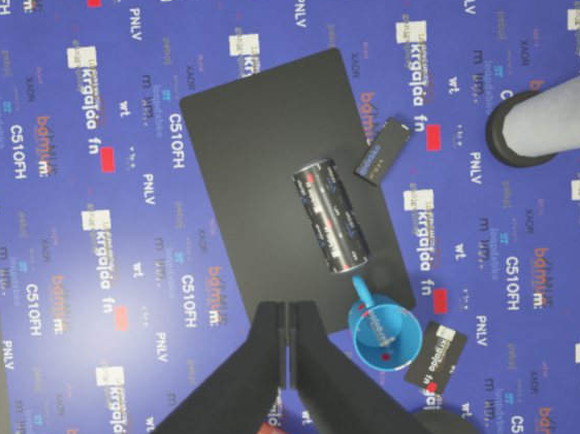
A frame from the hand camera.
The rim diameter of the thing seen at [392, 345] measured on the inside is 7 cm.
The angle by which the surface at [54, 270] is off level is 0 degrees.
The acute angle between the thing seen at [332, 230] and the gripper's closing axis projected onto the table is 68 degrees.
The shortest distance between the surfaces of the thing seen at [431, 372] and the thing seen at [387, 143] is 19 cm.
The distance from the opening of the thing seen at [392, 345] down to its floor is 6 cm.
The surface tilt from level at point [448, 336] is 0 degrees.
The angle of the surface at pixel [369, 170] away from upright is 90 degrees.
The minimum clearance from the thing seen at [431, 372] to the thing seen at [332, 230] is 12 cm.
